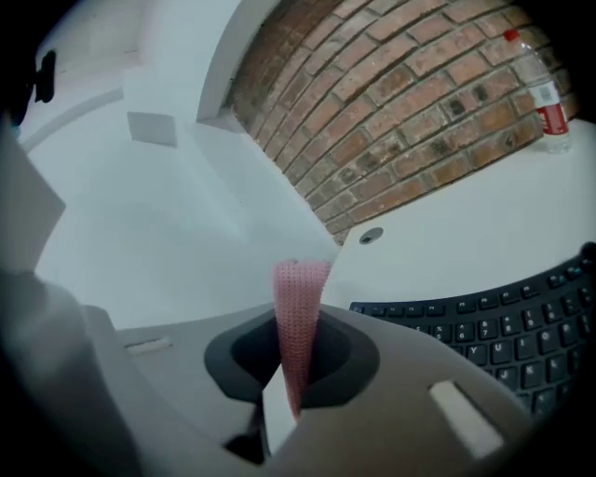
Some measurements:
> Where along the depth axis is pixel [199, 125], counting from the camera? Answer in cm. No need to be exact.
38cm
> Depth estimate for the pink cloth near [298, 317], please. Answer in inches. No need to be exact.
3in
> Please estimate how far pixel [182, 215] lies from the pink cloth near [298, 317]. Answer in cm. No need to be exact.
50cm
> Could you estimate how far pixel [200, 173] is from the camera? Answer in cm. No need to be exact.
41cm
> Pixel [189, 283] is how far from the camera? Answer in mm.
353mm
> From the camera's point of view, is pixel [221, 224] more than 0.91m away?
nope
